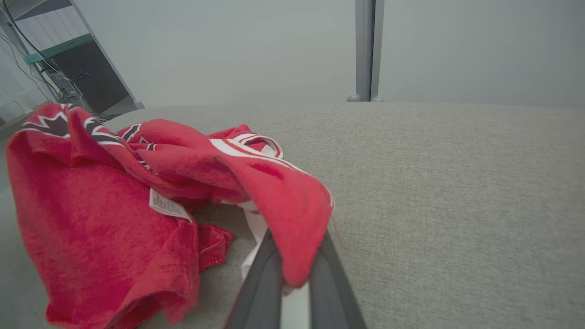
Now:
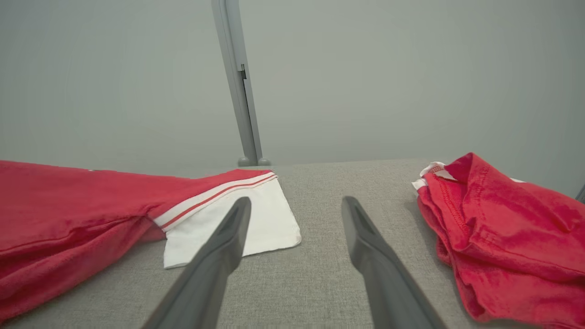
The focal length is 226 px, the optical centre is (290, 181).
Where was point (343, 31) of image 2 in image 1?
out of view
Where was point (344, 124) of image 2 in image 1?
[505, 55]
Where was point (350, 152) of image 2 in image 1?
[501, 97]
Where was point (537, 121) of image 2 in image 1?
out of view
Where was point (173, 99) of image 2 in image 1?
[289, 23]
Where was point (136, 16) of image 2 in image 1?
out of view
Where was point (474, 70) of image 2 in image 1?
out of view
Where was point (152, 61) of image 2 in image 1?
out of view
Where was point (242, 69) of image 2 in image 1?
out of view
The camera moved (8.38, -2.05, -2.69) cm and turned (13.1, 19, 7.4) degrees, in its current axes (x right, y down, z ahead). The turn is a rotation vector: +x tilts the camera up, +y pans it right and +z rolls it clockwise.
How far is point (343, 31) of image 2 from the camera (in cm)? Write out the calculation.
Match in image 1: out of view, so can't triangulate
Depth ≈ 51.2 cm
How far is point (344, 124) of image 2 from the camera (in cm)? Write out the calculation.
Match in image 1: (505, 55)
Lens distortion: too large to triangulate
Depth ≈ 62.3 cm
